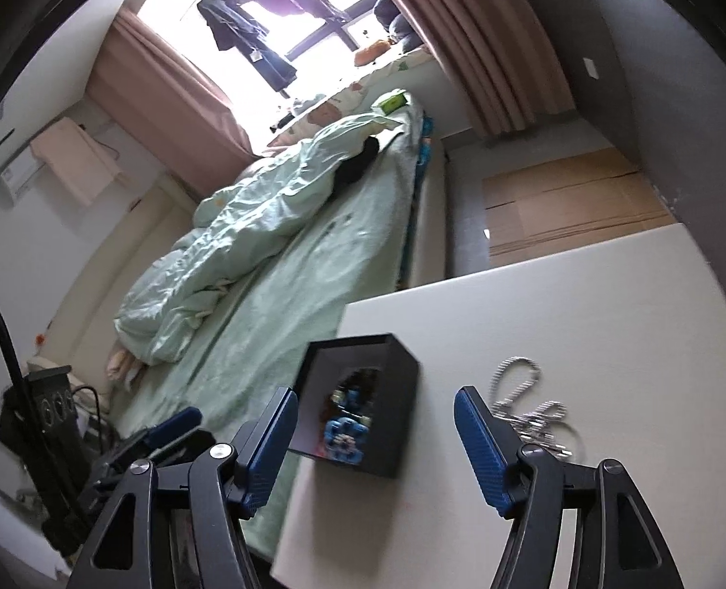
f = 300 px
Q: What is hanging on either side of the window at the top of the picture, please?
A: Pinkish-brown curtains
Q: Is the spot at pixel column 566, row 286 or is the spot at pixel column 345, row 547 the farther one from the camera? Answer in a sentence.
A: It's the spot at pixel column 566, row 286.
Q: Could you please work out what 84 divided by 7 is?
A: 12
Q: From this vantage point, how far off is the box near column 360, row 409? A rough figure will do. Tell me briefly.
A: Estimated at 24 cm.
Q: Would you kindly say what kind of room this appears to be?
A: It appears to be a bedroom, with a bed beside a pale table.
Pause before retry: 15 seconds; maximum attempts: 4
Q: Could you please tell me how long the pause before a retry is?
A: 15 seconds
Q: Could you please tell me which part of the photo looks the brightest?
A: The window at the top is the brightest part, and it looks washed out.
